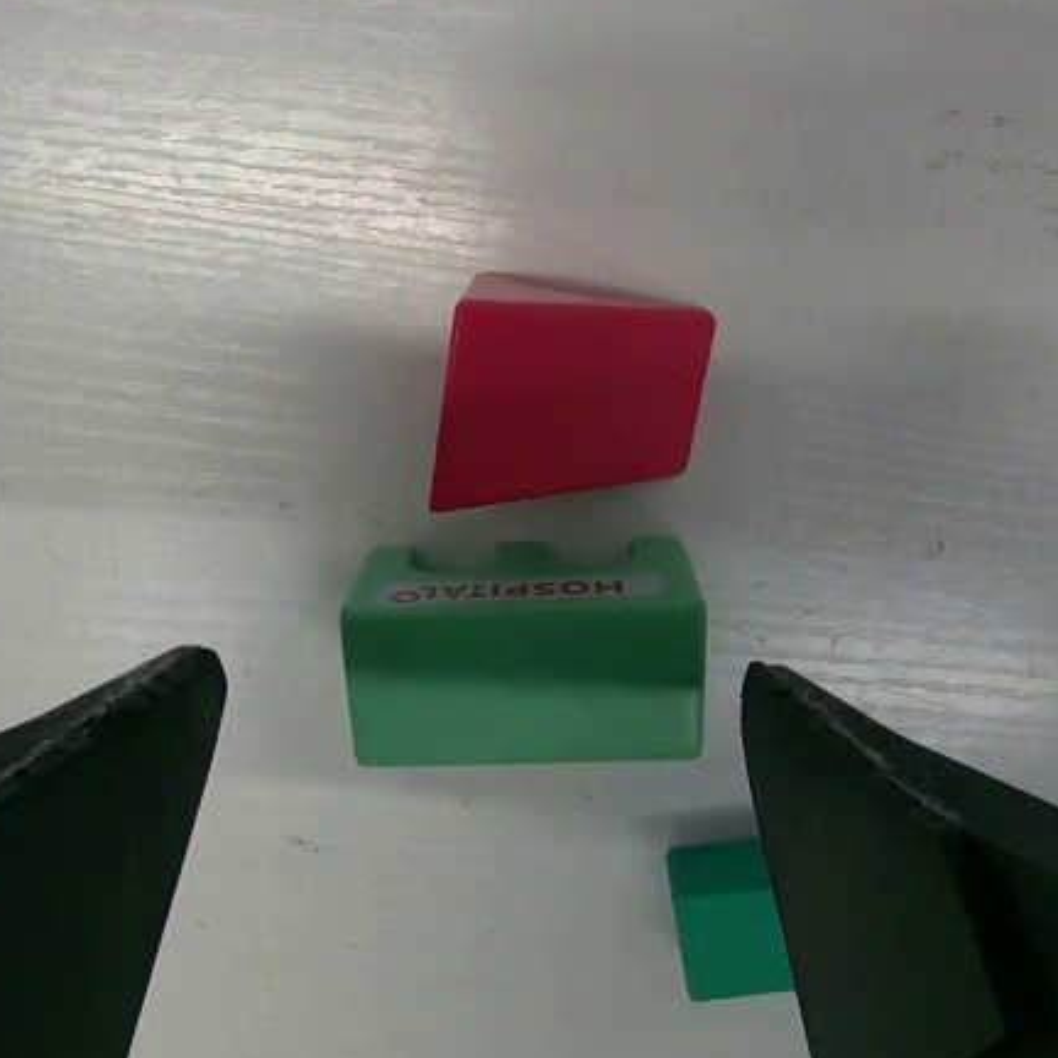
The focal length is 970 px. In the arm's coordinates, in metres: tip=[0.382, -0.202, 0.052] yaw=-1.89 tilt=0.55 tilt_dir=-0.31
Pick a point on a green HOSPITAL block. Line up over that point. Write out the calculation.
Green HOSPITAL block: pixel (520, 652)
Going straight down, the gripper lands at: (476, 660)
Error right in the picture: about 0.007 m
Error up in the picture: about 0.002 m
Picture right, in the arm's axes = (cos(yaw), sin(yaw)) = (cos(-1.89), sin(-1.89)) = (-0.314, -0.949)
Picture up, in the arm's axes = (-sin(yaw), cos(yaw)) = (0.949, -0.314)
Move = error right * picture right + error up * picture up = 0.007 * (-0.314, -0.949) + 0.002 * (0.949, -0.314) = (0.000, -0.007) m
New position = tip + move = (0.382, -0.202) + (0.000, -0.007) = (0.382, -0.209) m
Distance to move = sqrt(0.000^2 + (-0.007)^2) = 0.007 m
Lined up already (within 0.02 m)? 0.007 < 0.02, so yes
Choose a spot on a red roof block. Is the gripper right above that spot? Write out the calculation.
Red roof block: pixel (571, 390)
Going straight down, the gripper lands at: (476, 660)
Error right in the picture: about 0.013 m
Error up in the picture: about 0.043 m
Picture right, in the arm's axes = (cos(yaw), sin(yaw)) = (cos(-1.89), sin(-1.89)) = (-0.314, -0.949)
Picture up, in the arm's axes = (-sin(yaw), cos(yaw)) = (0.949, -0.314)
Move = error right * picture right + error up * picture up = 0.013 * (-0.314, -0.949) + 0.043 * (0.949, -0.314) = (0.037, -0.026) m
New position = tip + move = (0.382, -0.202) + (0.037, -0.026) = (0.419, -0.228) m
Distance to move = sqrt(0.037^2 + (-0.026)^2) = 0.045 m
Lined up (within 0.02 m)? 0.045 >= 0.02, so no
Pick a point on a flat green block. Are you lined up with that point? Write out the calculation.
Flat green block: pixel (728, 922)
Going straight down, the gripper lands at: (476, 660)
Error right in the picture: about 0.049 m
Error up in the picture: about -0.064 m
Picture right, in the arm's axes = (cos(yaw), sin(yaw)) = (cos(-1.89), sin(-1.89)) = (-0.314, -0.949)
Picture up, in the arm's axes = (-sin(yaw), cos(yaw)) = (0.949, -0.314)
Move = error right * picture right + error up * picture up = 0.049 * (-0.314, -0.949) + (-0.064) * (0.949, -0.314) = (-0.076, -0.026) m
New position = tip + move = (0.382, -0.202) + (-0.076, -0.026) = (0.306, -0.228) m
Distance to move = sqrt((-0.076)^2 + (-0.026)^2) = 0.080 m
Lined up (within 0.02 m)? 0.080 >= 0.02, so no
